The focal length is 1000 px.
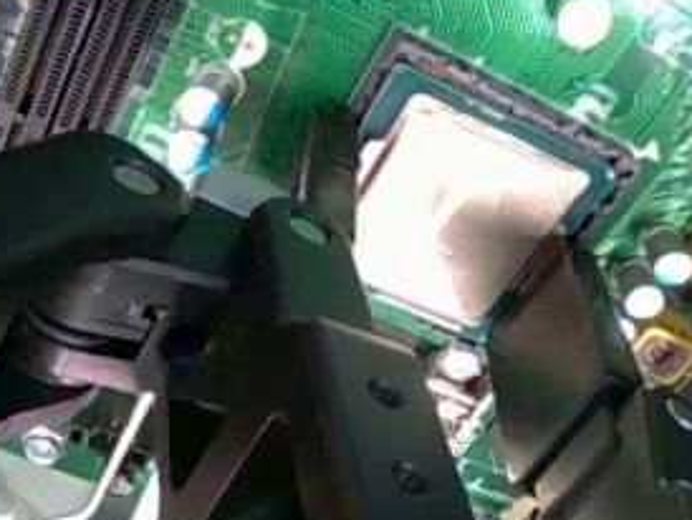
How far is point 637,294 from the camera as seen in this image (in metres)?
0.156

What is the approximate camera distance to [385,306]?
166 millimetres

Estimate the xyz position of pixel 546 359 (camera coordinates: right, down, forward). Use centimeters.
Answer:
(2.9, 1.4, 14.2)

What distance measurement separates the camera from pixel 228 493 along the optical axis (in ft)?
0.305

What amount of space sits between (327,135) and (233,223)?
0.027 meters

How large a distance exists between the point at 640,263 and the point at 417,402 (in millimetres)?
82

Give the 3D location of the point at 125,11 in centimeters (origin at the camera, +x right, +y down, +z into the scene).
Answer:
(-3.0, -3.3, 13.6)

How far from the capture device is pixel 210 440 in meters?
0.103

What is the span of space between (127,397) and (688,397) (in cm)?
10.0

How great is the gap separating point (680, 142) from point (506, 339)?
0.040 m

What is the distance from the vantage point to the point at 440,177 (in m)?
0.147

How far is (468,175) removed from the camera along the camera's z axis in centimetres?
14.7

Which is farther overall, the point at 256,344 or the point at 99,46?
the point at 99,46

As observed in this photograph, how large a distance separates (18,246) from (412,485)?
4.1cm

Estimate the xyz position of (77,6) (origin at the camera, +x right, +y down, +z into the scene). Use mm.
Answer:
(-36, -34, 134)

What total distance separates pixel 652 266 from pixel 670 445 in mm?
45

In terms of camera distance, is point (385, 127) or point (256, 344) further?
point (385, 127)

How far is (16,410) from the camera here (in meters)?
0.107

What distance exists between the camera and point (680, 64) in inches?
5.59

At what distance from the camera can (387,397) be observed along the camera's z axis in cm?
8.8
